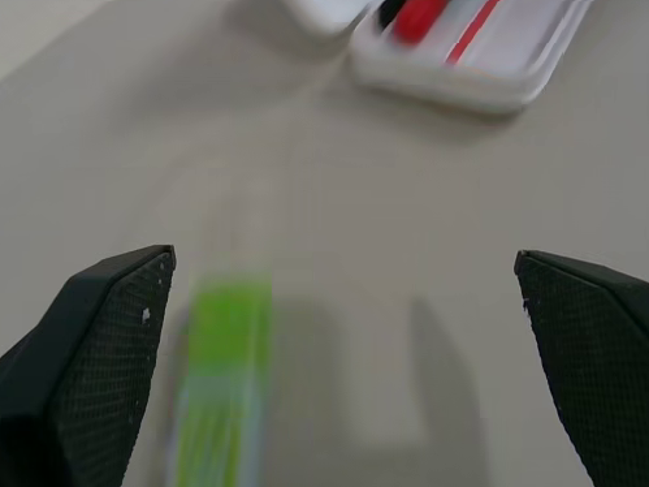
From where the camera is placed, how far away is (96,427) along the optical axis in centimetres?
6.6

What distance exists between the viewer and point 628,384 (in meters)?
0.070

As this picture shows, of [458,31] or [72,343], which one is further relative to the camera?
[458,31]

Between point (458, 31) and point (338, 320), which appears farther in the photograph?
point (458, 31)

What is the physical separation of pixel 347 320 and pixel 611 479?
10.6 cm

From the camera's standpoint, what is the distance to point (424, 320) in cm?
16.9

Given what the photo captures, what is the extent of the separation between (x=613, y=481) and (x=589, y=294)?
0.027 metres

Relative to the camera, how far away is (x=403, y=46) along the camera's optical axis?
242 mm

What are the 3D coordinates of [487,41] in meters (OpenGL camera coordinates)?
(0.077, 0.096, -0.241)

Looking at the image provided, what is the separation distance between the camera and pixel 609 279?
0.257 feet

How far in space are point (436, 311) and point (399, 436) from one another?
42 millimetres

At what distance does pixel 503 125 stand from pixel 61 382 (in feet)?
0.645

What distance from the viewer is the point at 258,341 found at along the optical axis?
162mm

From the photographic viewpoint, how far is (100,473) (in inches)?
2.65

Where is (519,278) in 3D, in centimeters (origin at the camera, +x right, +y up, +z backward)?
(4.0, -0.7, -10.7)

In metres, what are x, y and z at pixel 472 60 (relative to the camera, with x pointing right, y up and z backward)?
(0.068, 0.083, -0.233)

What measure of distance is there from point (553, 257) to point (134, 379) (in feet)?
0.252

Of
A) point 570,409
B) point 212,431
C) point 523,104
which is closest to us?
point 570,409

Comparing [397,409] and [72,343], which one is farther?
[397,409]

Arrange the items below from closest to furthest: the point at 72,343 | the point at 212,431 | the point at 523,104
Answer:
the point at 72,343, the point at 212,431, the point at 523,104

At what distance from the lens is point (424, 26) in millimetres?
242

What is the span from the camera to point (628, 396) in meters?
0.070

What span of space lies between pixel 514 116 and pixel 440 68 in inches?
1.56
